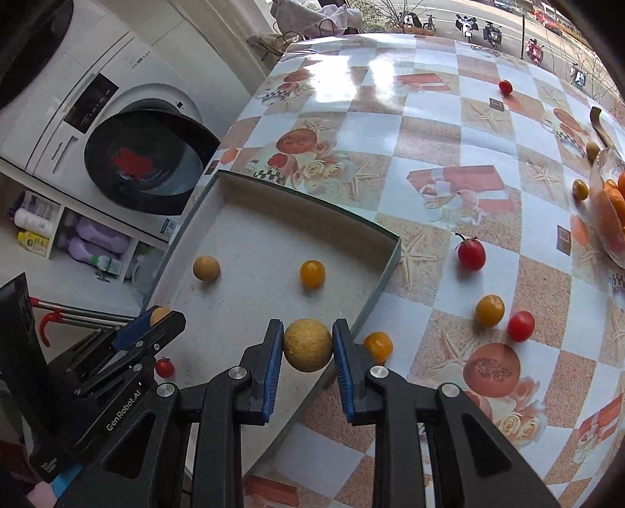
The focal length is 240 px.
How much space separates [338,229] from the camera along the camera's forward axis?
194 millimetres

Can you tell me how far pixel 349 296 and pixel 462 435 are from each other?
0.141 m

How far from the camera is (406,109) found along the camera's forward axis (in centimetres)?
20.9

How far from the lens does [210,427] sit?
5.0 cm

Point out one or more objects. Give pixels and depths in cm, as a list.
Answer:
- patterned tablecloth (429, 129): 19.3 cm
- yellow tomato (490, 310): 12.6 cm

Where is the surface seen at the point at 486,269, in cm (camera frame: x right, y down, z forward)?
(13.8, 0.2, 14.7)

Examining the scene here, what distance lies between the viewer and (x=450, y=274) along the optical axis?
158 mm

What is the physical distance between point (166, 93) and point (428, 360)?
105.0cm

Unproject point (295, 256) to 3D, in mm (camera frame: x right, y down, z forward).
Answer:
(-10, -9, 208)

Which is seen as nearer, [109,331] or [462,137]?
[109,331]

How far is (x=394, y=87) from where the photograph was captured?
22.4cm

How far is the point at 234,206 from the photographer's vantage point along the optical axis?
257 millimetres

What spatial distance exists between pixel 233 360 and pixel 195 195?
9.03 inches

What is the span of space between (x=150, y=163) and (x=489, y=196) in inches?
28.22

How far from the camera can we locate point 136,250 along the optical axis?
819mm

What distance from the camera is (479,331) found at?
0.454ft

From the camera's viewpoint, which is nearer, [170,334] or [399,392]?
[399,392]

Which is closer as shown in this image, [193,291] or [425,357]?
[425,357]
